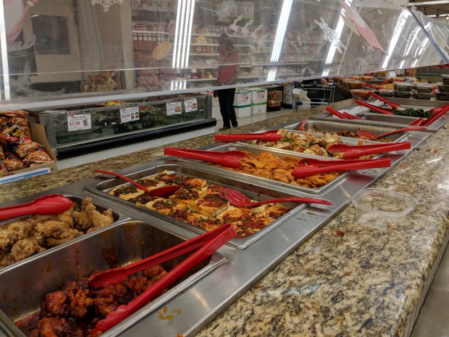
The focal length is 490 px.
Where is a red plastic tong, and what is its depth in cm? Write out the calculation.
Location: (339, 167)
Opposite edges: (291, 173), (390, 162)
Span in the image = sqrt((390 - 291)^2 + (173 - 162)^2) = 100 px
Physical span: about 24.0 cm
Distance = focal length * physical span / span in the image = 490 * 24.0 / 100 = 117.6 cm
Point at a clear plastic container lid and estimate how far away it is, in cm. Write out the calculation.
Location: (382, 207)
Opposite edges: (355, 207), (416, 205)
Span in the image = sqrt((416 - 355)^2 + (207 - 205)^2) = 61 px
Physical span: about 12.9 cm
Distance = focal length * physical span / span in the image = 490 * 12.9 / 61 = 103.6 cm
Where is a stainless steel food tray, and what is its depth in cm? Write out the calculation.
Location: (210, 179)
Opposite edges: (87, 186), (301, 209)
Span in the image = sqrt((301 - 87)^2 + (209 - 186)^2) = 215 px
Physical span: about 52.0 cm
Distance = focal length * physical span / span in the image = 490 * 52.0 / 215 = 118.5 cm
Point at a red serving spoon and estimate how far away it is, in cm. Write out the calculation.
Location: (247, 203)
Opposite edges: (218, 194), (331, 203)
Span in the image = sqrt((331 - 218)^2 + (203 - 194)^2) = 113 px
Physical span: about 26.1 cm
Distance = focal length * physical span / span in the image = 490 * 26.1 / 113 = 113.2 cm
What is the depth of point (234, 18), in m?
1.091
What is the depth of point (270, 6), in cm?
118.2
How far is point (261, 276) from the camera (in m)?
0.815
